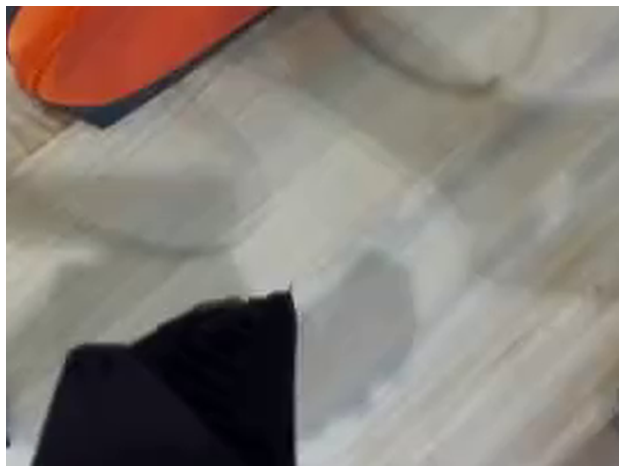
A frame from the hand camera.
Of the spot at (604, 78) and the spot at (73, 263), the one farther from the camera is the spot at (604, 78).
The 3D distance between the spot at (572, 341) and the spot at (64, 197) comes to 0.305 m.
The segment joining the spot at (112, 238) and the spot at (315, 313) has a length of 0.116 m.
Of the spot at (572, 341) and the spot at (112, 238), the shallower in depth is the spot at (112, 238).
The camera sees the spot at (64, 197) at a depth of 0.418 m.
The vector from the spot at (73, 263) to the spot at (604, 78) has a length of 0.331 m.
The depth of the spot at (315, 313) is 0.455 m.
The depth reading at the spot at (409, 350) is 0.471 m.
